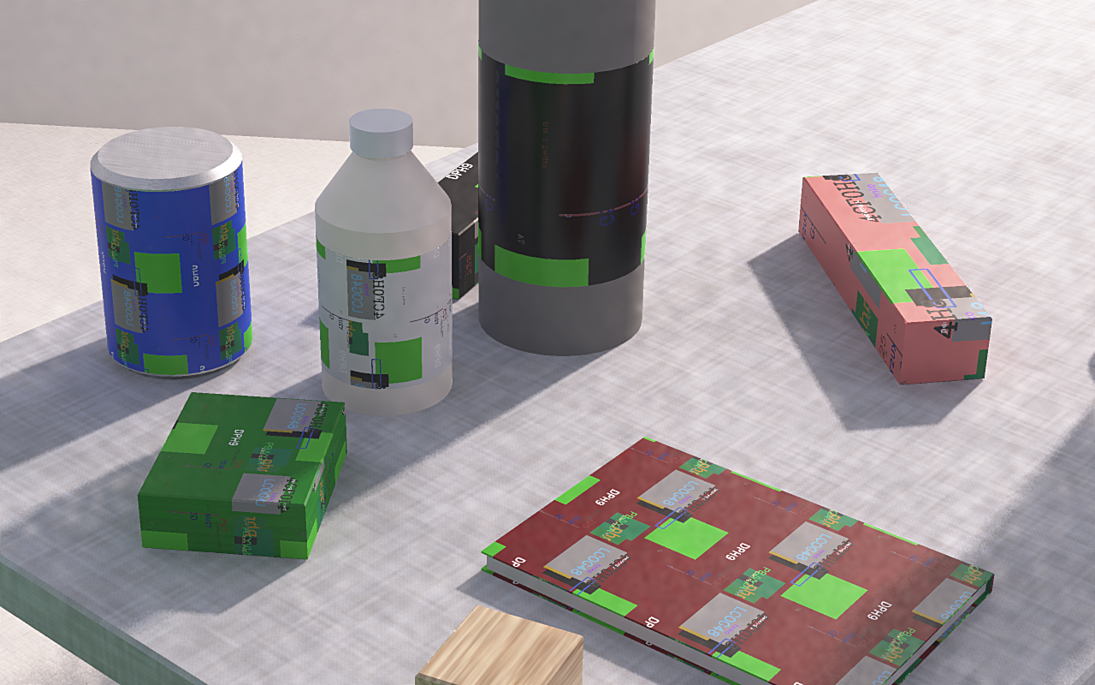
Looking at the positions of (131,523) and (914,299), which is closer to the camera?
(131,523)

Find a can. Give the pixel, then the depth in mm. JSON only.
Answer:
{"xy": [173, 251], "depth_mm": 990}

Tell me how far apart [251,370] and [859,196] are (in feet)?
1.182

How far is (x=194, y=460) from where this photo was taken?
906 millimetres

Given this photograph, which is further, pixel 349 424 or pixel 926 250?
pixel 926 250

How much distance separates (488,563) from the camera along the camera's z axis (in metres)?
0.882

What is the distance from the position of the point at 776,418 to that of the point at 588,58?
19.8cm

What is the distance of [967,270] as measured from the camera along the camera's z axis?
115.4cm

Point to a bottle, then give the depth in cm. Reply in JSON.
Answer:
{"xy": [384, 274], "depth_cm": 96.3}

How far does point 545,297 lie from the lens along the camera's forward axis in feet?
3.415

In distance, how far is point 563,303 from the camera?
1.042 meters

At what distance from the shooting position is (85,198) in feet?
10.271

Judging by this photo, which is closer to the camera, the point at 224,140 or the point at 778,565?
the point at 778,565

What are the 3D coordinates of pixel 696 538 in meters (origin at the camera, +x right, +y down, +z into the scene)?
(0.065, 0.085, 0.891)

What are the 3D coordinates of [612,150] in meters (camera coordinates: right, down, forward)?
(0.032, -0.095, 1.009)

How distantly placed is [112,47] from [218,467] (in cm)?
253.0

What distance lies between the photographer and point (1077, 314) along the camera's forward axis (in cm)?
110.7

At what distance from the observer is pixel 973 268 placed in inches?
45.50

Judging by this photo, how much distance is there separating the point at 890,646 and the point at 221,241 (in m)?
0.389
